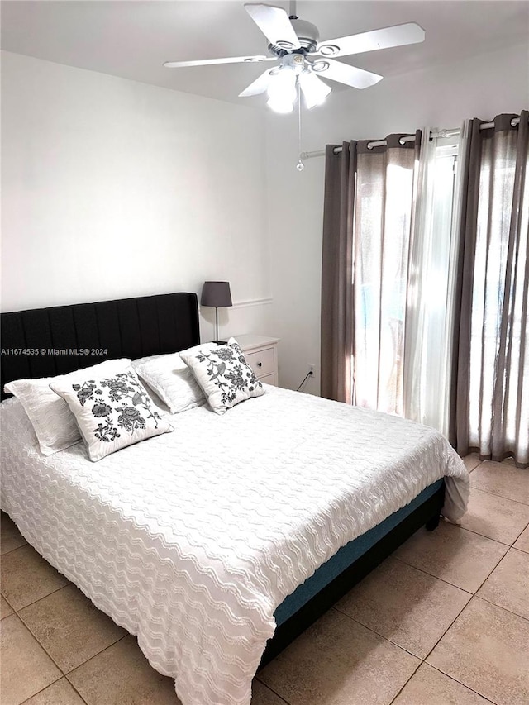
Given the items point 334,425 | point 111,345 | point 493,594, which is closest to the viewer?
point 493,594

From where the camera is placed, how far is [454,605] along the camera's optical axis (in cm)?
217

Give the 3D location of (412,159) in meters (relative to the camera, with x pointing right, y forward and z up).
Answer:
(1.05, 3.54, 1.37)

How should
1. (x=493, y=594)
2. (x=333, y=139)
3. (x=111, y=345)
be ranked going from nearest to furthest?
(x=493, y=594) < (x=111, y=345) < (x=333, y=139)

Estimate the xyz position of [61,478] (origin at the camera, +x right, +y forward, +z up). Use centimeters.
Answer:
(-92, 226, -57)

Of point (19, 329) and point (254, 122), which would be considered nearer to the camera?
point (19, 329)

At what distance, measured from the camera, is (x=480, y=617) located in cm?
209

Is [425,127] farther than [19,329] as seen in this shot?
Yes

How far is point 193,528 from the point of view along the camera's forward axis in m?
1.79

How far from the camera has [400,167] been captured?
11.7 feet

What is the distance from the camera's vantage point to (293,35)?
1879 mm

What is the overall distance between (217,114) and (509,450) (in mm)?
3330

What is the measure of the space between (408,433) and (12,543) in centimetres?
219

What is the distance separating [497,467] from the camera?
340 centimetres

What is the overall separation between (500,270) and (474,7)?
1499 mm

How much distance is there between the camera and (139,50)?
286 cm

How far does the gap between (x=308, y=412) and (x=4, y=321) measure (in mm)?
1809

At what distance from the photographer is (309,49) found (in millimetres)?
2092

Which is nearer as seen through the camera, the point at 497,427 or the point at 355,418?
the point at 355,418

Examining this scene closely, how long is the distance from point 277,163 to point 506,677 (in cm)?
391

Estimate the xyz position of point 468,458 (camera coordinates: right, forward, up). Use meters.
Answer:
(1.45, 3.55, -0.75)

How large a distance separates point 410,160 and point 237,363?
6.23 feet

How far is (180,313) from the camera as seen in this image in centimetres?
373
